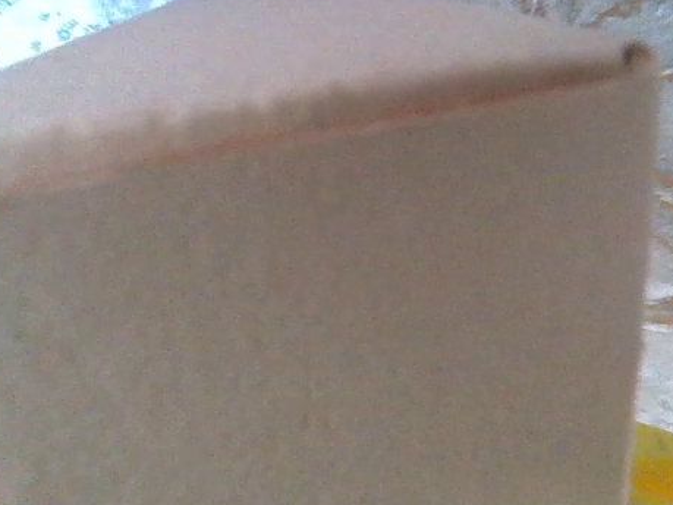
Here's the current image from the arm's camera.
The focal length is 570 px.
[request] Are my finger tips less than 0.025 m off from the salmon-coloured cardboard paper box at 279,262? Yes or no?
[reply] No.
